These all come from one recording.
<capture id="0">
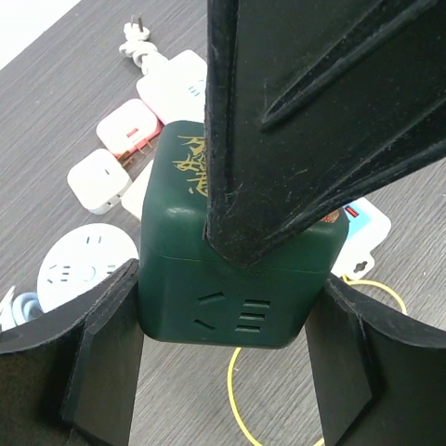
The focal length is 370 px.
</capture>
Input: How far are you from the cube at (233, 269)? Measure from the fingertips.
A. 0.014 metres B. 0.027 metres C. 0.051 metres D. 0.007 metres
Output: C
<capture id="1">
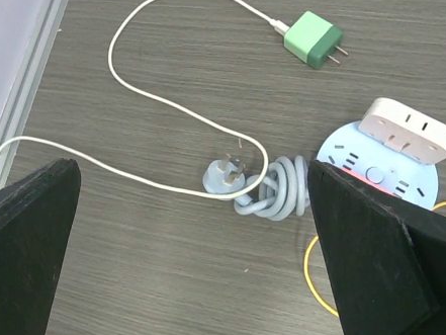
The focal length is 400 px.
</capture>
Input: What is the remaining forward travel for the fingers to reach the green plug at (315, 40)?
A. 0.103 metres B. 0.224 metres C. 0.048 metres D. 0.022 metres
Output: B
